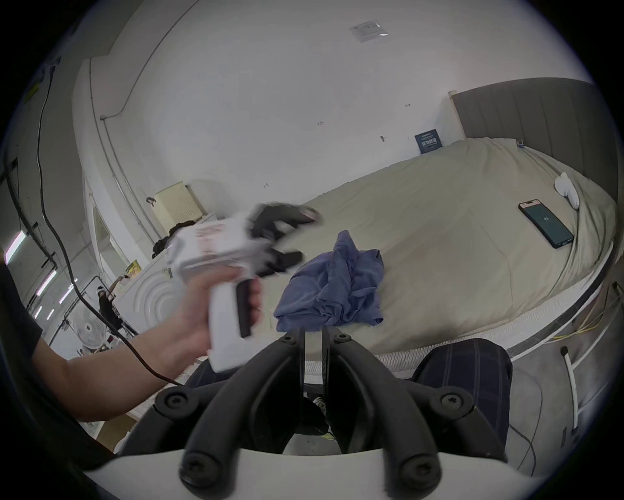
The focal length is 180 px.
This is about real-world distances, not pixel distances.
Question: What's the length of the vector from pixel 327,145 to pixel 178,187? Round it.
Answer: 149cm

Question: Please report the distance between the lens and pixel 284,167. Round it.
Answer: 134cm

Question: Tell me the distance between the camera and pixel 327,145. Round it.
Answer: 118cm

Question: Measure the straight-line distance from pixel 282,119 to pixel 331,148. Round it.
Answer: 43cm

